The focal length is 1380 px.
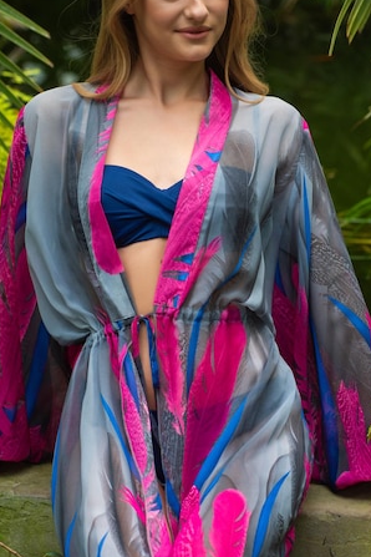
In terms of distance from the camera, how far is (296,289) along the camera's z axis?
2599mm

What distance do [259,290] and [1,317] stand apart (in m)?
0.50

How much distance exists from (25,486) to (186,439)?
0.40 meters

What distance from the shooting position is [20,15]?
2.98 metres

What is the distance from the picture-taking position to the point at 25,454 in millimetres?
2639

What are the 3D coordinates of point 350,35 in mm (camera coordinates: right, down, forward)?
(304, -448, 2547)

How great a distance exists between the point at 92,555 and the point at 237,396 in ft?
1.22

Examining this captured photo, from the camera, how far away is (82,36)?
106 inches

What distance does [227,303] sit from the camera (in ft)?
8.00

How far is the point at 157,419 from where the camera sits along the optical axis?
2.42m

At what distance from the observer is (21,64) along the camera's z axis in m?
8.04

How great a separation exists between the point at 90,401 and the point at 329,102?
5607 mm

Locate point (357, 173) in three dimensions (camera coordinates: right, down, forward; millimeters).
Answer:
(743, -451, 5958)

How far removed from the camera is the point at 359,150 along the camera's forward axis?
648 centimetres

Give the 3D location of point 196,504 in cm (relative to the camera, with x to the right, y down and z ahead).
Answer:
(2, 37, 227)

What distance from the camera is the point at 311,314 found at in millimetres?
2592

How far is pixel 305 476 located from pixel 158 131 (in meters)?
0.67

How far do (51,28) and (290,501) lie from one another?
784 centimetres
